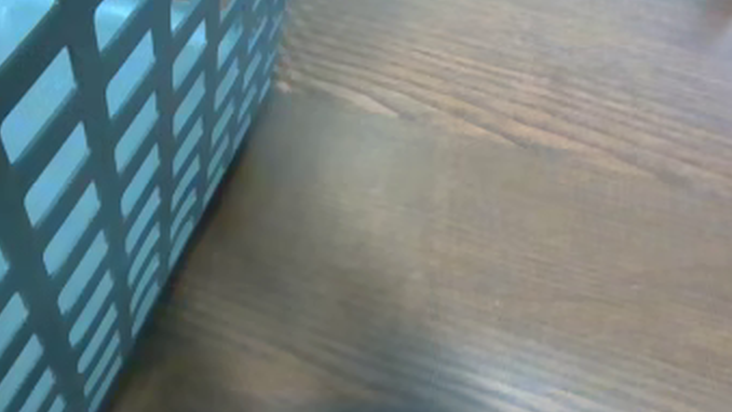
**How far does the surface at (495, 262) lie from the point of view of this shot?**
~15.1 in

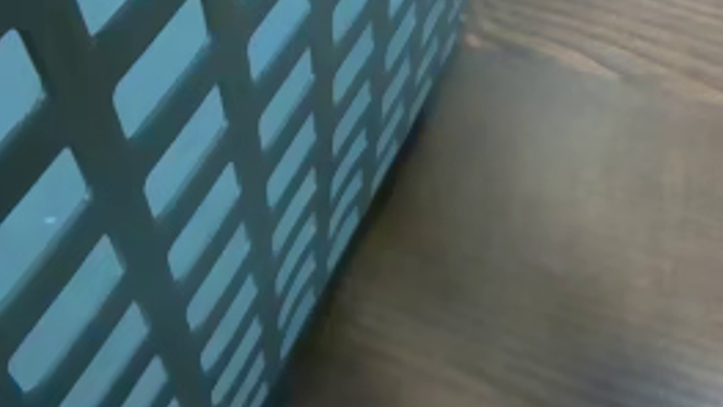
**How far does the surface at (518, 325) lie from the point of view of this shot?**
~13.9 in

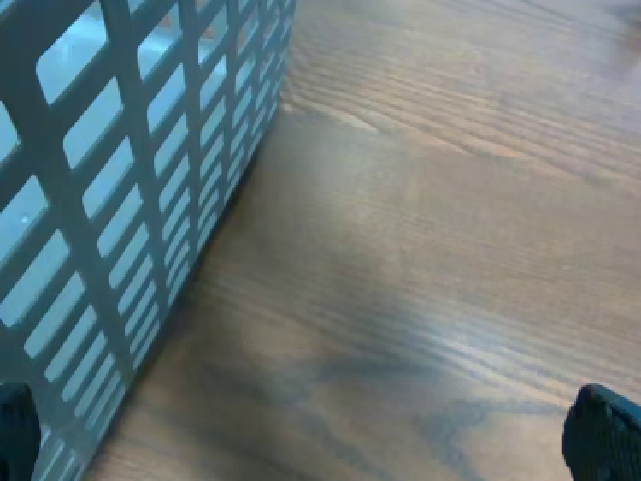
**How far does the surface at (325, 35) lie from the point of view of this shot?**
~19.2 in

